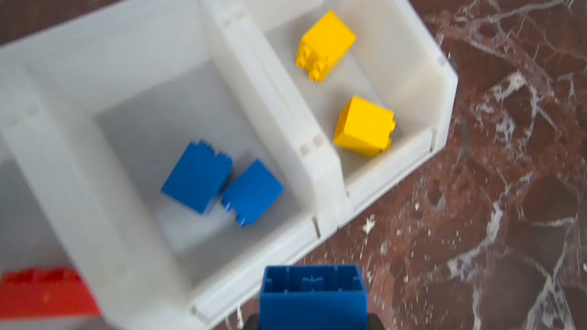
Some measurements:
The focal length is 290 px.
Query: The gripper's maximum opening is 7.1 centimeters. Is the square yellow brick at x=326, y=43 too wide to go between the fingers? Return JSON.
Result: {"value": false}
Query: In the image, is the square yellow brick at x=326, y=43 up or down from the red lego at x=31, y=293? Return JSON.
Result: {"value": "up"}
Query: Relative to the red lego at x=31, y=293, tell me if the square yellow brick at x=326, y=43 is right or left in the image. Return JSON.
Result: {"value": "right"}
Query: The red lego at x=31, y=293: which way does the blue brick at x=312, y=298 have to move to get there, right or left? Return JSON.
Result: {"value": "left"}
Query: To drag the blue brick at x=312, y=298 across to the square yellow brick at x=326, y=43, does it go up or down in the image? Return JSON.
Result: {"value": "up"}
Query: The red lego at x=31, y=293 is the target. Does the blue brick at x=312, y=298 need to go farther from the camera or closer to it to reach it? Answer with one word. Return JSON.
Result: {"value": "farther"}
